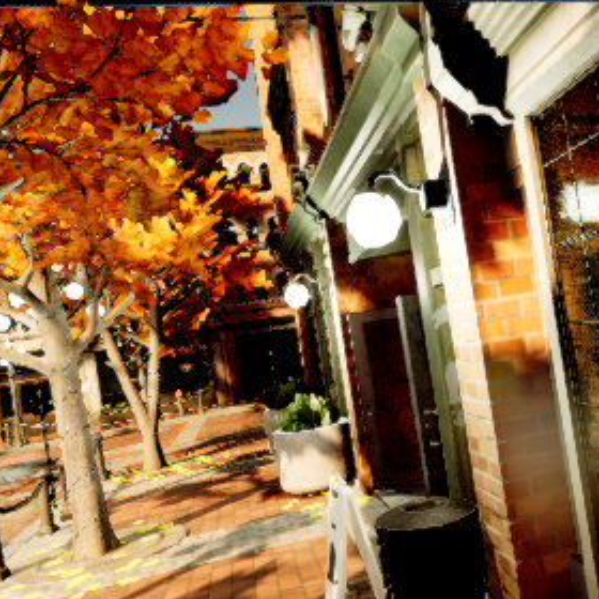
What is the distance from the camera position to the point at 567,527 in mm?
3564

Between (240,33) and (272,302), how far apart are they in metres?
27.1

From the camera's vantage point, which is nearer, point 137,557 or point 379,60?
point 379,60

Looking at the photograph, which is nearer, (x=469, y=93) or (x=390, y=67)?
(x=469, y=93)

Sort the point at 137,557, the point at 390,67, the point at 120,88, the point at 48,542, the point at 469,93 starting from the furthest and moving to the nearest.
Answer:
the point at 48,542 → the point at 137,557 → the point at 390,67 → the point at 469,93 → the point at 120,88

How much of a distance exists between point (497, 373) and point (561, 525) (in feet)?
3.03

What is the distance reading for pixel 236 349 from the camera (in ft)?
103

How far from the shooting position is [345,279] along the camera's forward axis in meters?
8.63

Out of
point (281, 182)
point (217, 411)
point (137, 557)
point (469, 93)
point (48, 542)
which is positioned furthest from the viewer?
point (217, 411)

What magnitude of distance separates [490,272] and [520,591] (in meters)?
1.74

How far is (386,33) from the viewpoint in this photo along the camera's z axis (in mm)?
3996

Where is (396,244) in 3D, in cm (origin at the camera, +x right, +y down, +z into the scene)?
(112, -61, 752)

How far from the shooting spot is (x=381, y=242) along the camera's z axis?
12.2ft

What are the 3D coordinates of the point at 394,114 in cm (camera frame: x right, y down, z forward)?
(72, -135, 496)

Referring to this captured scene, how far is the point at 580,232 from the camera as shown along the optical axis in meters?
3.07

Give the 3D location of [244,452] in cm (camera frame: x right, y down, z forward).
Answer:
(-98, 314, 1457)

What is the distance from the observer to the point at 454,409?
4.91m

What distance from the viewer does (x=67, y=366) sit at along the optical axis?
835 cm

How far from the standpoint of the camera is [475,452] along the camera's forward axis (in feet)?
12.9

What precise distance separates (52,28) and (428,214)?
2.78 meters

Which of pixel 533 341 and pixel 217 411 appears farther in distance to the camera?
pixel 217 411

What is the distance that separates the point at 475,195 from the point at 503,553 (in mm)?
2011

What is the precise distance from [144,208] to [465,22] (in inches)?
218
